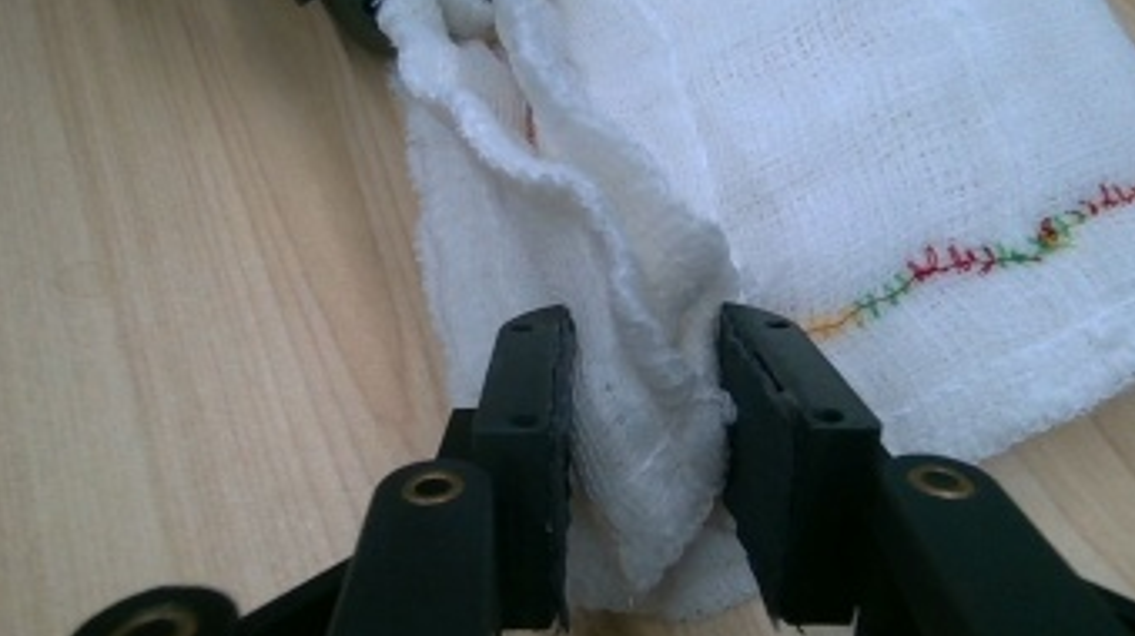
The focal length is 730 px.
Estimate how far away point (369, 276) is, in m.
0.133
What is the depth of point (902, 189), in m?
0.104
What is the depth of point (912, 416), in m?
0.099
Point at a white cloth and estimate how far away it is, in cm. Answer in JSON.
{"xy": [825, 118], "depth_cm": 11.0}
